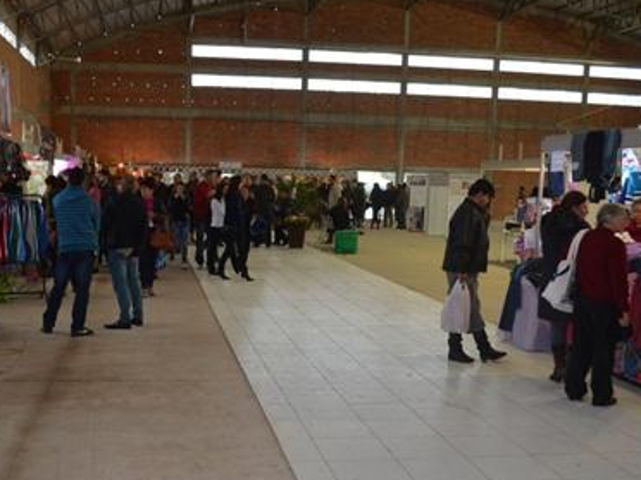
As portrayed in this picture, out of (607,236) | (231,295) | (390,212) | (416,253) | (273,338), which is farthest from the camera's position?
(390,212)

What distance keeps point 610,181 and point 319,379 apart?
142 inches

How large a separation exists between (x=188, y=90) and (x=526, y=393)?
19558 mm

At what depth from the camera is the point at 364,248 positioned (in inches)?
637

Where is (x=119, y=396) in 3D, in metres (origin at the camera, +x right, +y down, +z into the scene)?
(-1.32, 1.03, 4.72)

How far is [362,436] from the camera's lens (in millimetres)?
4245

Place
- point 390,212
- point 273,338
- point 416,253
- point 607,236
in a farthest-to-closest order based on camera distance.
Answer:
point 390,212
point 416,253
point 273,338
point 607,236

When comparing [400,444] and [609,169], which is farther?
[609,169]

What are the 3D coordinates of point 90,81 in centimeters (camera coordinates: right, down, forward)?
(-726, -501, 2258)

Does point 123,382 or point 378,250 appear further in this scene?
point 378,250

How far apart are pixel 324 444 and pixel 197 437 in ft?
2.31

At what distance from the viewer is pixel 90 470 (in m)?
3.51

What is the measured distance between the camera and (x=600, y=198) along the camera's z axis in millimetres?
7427

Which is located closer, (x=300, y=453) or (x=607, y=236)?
(x=300, y=453)

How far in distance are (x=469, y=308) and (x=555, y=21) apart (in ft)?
73.4

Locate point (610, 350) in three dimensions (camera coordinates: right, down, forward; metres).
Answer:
(1.89, 0.72, 5.04)

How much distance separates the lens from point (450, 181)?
2012 cm

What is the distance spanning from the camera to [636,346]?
5.54 meters

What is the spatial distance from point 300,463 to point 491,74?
2349 centimetres

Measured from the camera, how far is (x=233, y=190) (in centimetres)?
1008

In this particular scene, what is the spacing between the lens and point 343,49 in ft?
79.0

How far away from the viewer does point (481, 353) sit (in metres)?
6.21

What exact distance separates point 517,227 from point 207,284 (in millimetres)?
6881
